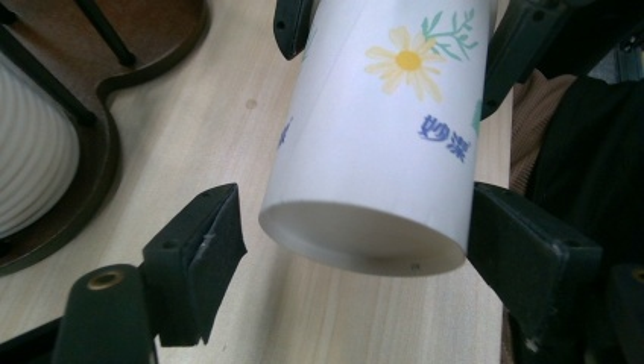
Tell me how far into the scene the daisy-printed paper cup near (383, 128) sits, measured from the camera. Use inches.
Somewhere near 2.8in.

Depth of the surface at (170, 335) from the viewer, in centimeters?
Around 6.7cm.

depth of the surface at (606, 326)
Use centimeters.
I'd say 6.0cm.

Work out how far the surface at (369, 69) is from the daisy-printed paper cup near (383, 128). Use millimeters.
It comes to 15mm.

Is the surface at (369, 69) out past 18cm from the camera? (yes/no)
No.

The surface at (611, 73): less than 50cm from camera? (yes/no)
No.

